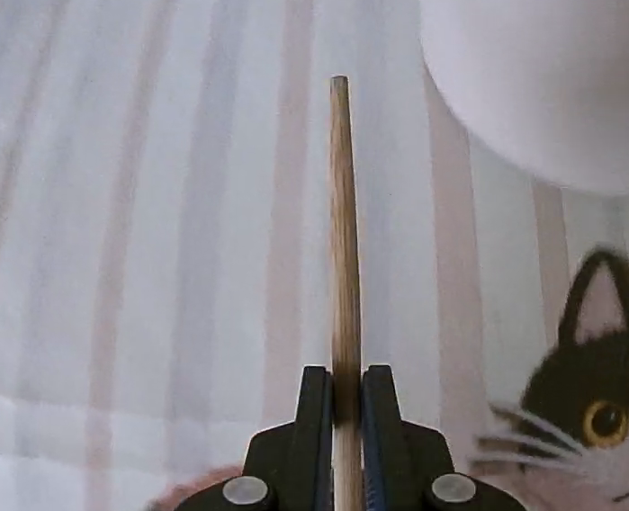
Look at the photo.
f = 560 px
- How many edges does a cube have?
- A cube has 12 edges.
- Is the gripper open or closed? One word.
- Closed
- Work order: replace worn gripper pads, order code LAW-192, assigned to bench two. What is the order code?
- The order code is LAW-192.
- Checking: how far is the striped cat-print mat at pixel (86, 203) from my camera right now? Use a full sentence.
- The z-distance from the camera to the striped cat-print mat at pixel (86, 203) is 24.2 cm.
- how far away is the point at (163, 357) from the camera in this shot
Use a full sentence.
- Along the camera's viewing axis, the point at (163, 357) is 21.1 cm out.
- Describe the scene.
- A black gripper holds a thin wooden stick between its two jaws above a pale striped surface. A black and white cat with a yellow eye is pictured at the lower right. Part of a smooth, rounded white object shows in the upper right corner.
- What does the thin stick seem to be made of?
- The stick seems to be made of wood.
